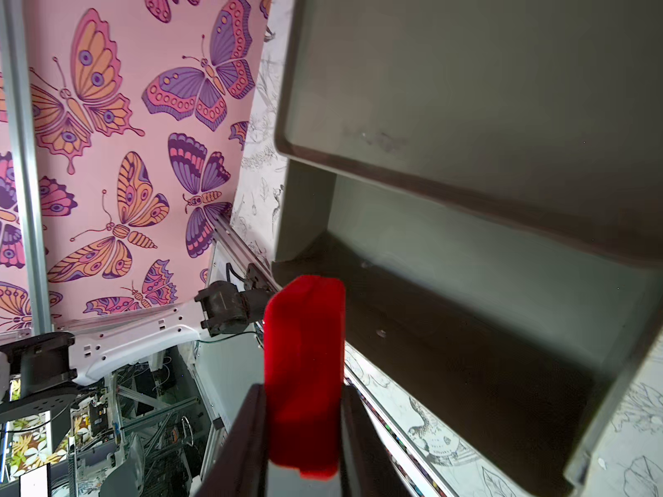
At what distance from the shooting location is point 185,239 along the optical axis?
750 mm

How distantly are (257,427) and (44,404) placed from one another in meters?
0.488

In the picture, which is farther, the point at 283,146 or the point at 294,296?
the point at 283,146

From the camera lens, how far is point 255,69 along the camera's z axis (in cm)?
65.8

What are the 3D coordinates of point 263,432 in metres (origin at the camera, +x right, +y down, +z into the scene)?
(-0.019, 0.048, 0.078)

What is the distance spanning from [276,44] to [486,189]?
0.587 metres

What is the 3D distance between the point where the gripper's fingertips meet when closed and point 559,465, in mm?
113

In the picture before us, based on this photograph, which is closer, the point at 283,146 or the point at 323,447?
the point at 323,447

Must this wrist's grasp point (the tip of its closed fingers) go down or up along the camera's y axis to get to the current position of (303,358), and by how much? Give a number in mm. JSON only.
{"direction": "up", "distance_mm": 20}

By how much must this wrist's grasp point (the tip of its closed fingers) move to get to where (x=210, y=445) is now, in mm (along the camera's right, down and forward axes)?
(-363, 507, 730)

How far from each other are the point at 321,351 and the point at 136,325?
1.549 feet

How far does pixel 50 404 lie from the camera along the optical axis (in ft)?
1.175

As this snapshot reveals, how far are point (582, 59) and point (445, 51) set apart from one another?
47mm

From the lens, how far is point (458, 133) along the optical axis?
12.2 centimetres

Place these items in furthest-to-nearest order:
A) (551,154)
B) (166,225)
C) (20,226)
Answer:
1. (166,225)
2. (20,226)
3. (551,154)

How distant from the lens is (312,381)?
0.079 metres

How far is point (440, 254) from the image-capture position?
0.188 metres

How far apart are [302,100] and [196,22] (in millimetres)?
550

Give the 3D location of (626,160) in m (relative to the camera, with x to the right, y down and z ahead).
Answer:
(0.086, -0.024, 0.090)

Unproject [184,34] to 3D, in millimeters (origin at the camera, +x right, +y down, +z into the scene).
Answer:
(-300, -405, 534)

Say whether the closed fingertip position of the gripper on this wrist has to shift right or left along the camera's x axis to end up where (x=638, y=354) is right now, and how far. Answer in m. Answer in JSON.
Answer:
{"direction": "right", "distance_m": 0.109}

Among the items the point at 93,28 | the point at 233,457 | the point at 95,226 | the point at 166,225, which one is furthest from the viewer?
the point at 166,225

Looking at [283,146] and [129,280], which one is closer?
[283,146]

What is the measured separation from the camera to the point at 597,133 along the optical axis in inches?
3.71

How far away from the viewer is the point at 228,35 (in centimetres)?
58.7

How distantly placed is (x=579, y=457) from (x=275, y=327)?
0.401 feet

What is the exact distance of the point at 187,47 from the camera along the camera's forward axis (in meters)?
0.547
